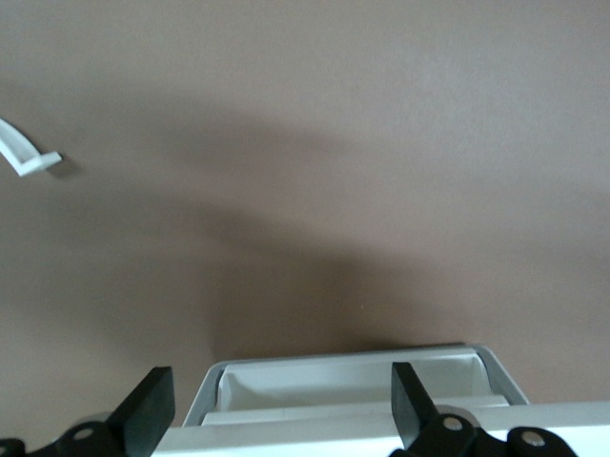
Which is farther from the spot the photo was taken from, pixel column 125, row 327 or pixel column 198, row 436?
A) pixel column 125, row 327 B) pixel column 198, row 436
A)
Estimate how far from the lens pixel column 526, row 173 is.
A) 0.566 meters B) 0.179 meters C) 0.319 meters
C)
how far is it pixel column 546, row 112 to pixel column 198, row 436
A) 0.351 meters B) 0.553 meters
A)
Taking 0.21 meters as the threshold, is pixel column 546, row 112 beyond it from the camera?
A) No B) Yes
B)
